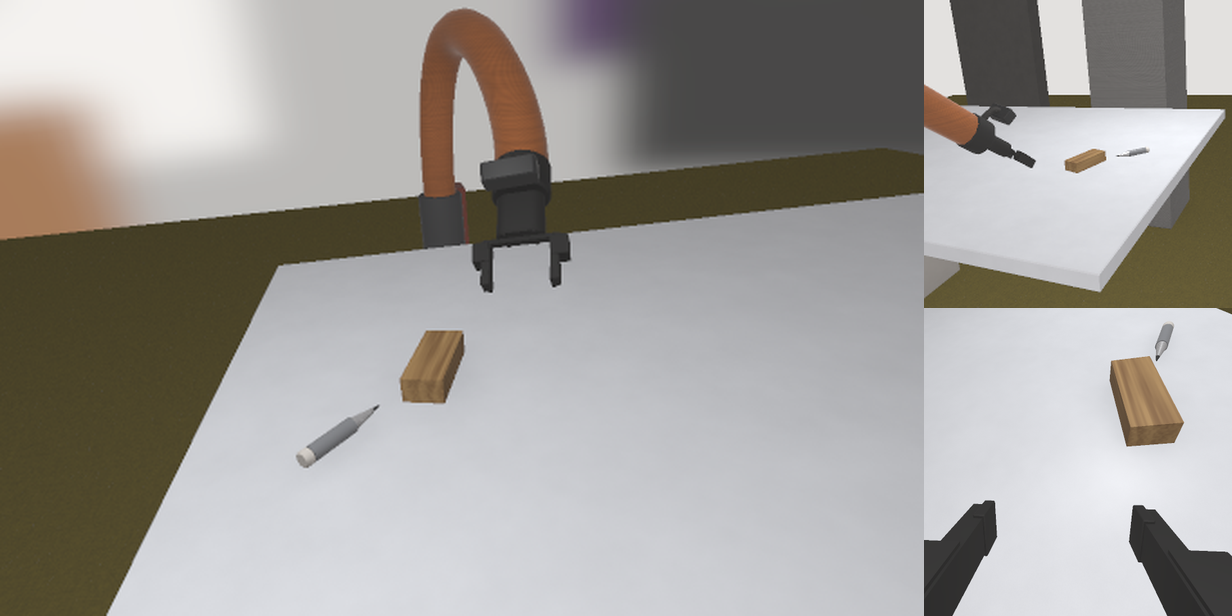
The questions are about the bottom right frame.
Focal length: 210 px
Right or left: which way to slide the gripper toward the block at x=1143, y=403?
right
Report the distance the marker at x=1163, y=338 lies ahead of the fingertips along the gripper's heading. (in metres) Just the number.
0.186
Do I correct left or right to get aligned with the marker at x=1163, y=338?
right
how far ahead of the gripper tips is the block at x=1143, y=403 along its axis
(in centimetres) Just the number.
8.8
